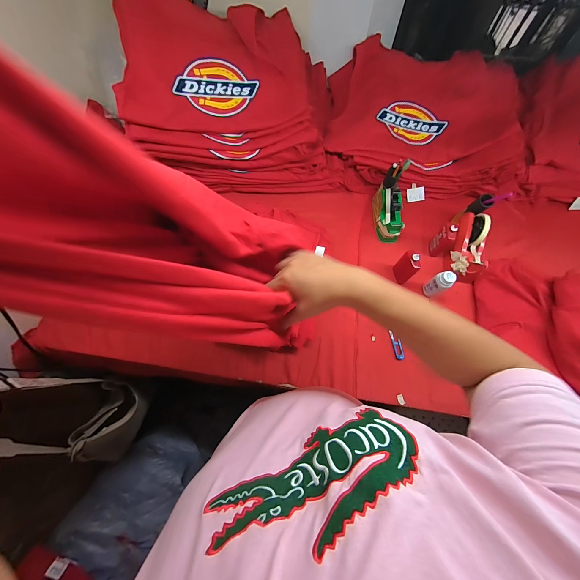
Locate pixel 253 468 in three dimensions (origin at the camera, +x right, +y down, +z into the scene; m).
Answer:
(-0.037, 0.182, 0.252)

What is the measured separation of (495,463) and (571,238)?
0.975 m

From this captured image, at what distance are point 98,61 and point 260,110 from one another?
19.02 inches

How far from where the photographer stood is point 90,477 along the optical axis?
28.81 inches

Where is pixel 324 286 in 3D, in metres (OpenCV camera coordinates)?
(0.048, -0.005, 0.341)

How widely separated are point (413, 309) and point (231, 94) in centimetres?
79.3

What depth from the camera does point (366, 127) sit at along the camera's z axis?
0.754 metres

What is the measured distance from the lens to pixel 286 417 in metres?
0.347

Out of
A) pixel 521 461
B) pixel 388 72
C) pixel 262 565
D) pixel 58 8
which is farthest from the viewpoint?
pixel 388 72

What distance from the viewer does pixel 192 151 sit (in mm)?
729

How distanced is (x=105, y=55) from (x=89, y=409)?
3.510 ft

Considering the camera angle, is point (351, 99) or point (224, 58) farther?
point (351, 99)

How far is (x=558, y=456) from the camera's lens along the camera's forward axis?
7.95 inches

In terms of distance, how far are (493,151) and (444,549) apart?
896 mm

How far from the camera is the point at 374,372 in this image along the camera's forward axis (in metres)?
0.638

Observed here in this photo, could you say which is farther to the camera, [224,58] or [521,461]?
[224,58]

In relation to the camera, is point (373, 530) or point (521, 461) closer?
point (373, 530)

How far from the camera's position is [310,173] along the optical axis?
78.9cm

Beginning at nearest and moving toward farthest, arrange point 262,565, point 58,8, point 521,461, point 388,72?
point 262,565 < point 521,461 < point 58,8 < point 388,72

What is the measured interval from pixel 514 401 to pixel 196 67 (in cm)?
98.7

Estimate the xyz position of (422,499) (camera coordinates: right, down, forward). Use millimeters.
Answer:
(106, 167, 197)

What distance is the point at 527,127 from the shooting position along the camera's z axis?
2.498 ft

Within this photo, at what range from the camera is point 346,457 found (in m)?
0.235
